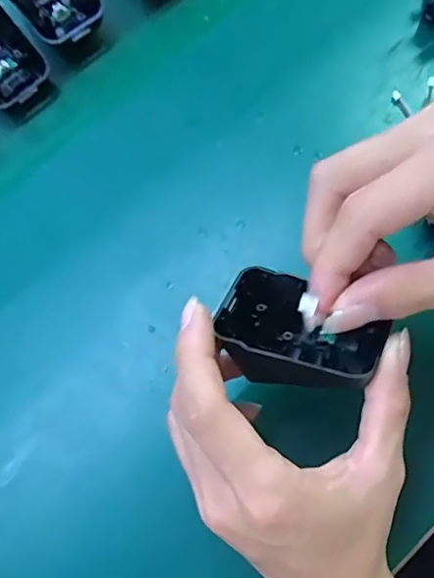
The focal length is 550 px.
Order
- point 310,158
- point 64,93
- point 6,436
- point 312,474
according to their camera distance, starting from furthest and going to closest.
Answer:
point 64,93 > point 310,158 > point 6,436 > point 312,474

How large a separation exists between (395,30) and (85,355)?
0.925 ft

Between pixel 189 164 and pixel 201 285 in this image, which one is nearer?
pixel 201 285

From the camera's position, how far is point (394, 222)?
0.193m

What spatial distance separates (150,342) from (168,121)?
0.458 ft

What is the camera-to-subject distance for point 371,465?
0.208 meters

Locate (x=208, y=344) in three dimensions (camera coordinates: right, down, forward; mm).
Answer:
(-2, 22, 212)

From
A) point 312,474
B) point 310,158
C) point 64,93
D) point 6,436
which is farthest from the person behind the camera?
point 64,93

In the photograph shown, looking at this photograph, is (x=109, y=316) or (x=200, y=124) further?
(x=200, y=124)

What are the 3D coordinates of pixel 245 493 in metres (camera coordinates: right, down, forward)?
(0.010, 0.075, 0.194)

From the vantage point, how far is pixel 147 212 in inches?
13.48

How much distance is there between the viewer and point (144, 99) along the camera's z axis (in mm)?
372

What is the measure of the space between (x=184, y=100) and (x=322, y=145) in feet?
0.294

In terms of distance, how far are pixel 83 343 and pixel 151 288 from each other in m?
0.048

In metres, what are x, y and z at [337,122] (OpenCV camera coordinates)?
(0.075, -0.099, 0.348)

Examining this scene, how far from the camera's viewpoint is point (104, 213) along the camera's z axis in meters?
0.344

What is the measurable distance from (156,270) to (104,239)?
0.036m

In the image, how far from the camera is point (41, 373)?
31.4 cm

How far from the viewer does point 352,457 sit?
214mm

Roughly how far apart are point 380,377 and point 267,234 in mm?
133

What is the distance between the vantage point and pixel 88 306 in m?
0.323

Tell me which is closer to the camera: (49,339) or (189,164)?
(49,339)

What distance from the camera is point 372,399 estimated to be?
8.43 inches
